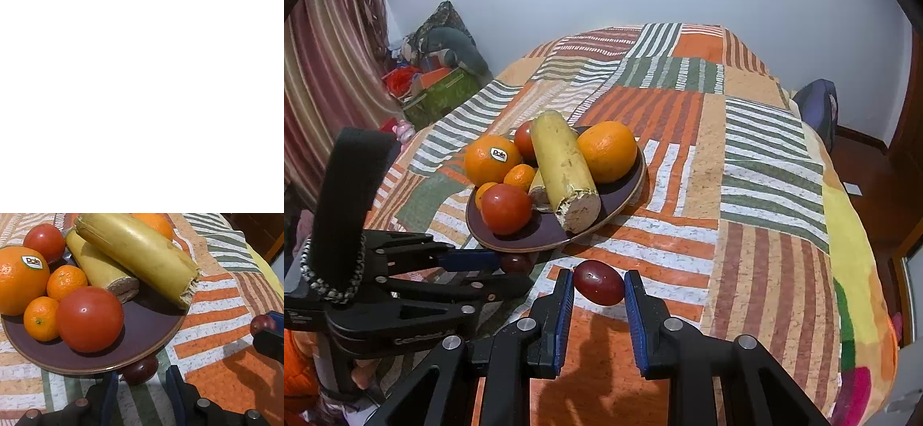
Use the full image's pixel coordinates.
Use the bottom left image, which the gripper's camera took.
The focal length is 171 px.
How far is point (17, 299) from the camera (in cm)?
10.4
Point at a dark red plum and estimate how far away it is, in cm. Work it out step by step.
Position in the image: (140, 371)
Edges: (124, 379), (158, 363)
Size in pixels = sqrt((158 - 124)^2 + (379 - 363)^2) = 38 px
Real size: about 2.7 cm
Distance from the camera = focal length * real size / size in pixels = 171 * 2.7 / 38 = 12.2 cm
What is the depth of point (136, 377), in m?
0.115
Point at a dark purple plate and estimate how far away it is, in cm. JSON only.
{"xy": [151, 326], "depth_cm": 13.5}
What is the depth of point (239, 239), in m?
0.260
